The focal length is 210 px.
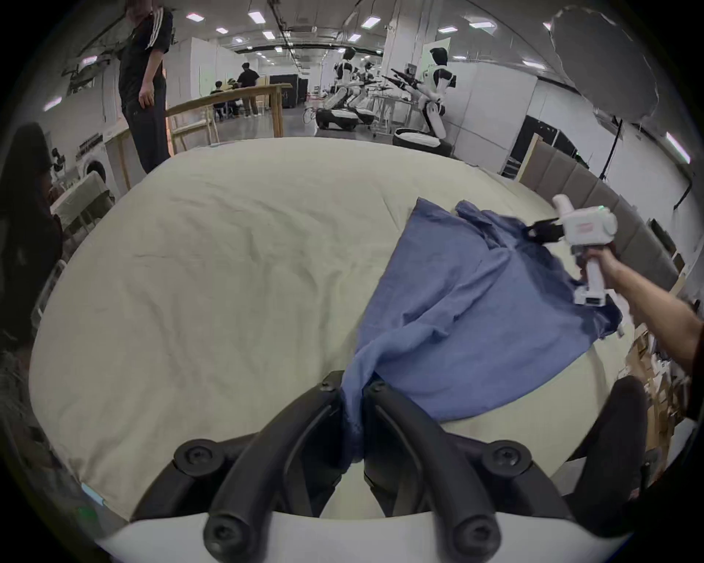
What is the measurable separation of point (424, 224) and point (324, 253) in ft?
0.64

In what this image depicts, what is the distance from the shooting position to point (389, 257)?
297mm

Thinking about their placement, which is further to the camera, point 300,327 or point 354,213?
point 354,213

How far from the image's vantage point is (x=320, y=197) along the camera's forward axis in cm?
39.6

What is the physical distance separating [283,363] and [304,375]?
2.3 cm

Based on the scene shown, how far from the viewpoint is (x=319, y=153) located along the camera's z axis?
1.992ft

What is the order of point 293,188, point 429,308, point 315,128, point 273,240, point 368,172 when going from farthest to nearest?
point 315,128
point 368,172
point 293,188
point 273,240
point 429,308

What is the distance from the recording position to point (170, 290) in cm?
21.6

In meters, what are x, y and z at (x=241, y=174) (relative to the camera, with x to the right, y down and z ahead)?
(-0.296, -0.289, 0.459)

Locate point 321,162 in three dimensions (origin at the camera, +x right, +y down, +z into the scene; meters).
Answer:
(-0.092, -0.353, 0.543)

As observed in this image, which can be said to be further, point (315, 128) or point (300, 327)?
point (315, 128)

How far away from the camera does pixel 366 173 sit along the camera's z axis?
52.0 centimetres

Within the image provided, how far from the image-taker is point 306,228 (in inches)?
12.61

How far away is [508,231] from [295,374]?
0.50m

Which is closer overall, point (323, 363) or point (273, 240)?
point (323, 363)

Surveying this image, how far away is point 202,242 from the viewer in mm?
279

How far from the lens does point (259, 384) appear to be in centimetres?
16.9

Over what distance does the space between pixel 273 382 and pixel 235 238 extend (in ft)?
0.76

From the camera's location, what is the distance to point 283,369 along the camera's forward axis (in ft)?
0.60

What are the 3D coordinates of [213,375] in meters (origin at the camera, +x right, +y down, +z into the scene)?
(-0.139, 0.093, 0.165)

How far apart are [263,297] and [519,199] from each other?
1.04m

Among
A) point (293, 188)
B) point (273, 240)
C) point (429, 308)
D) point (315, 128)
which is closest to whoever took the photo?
point (429, 308)

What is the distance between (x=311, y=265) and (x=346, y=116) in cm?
354.2
